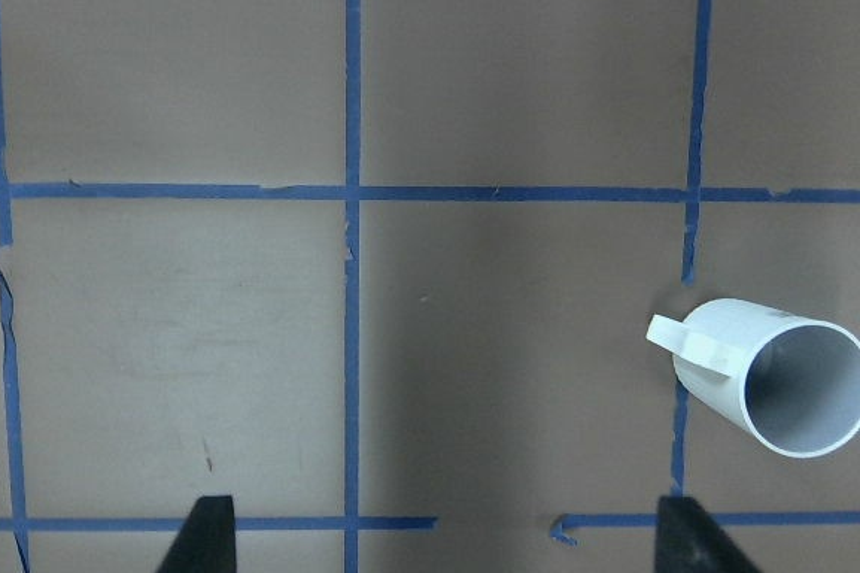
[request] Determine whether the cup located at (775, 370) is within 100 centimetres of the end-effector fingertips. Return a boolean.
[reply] true
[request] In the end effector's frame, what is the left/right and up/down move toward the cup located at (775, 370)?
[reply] 26.3 centimetres to the right, then 5.2 centimetres down
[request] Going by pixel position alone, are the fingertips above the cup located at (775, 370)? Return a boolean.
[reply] false
